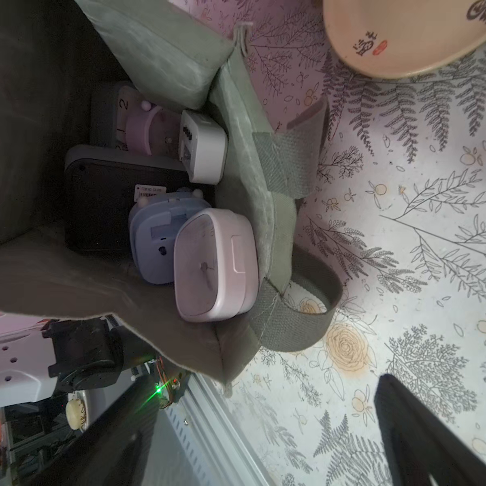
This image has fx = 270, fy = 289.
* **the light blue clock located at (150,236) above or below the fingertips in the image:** above
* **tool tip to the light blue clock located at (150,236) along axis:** 154 mm
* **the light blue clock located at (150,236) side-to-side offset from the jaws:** left 104 mm
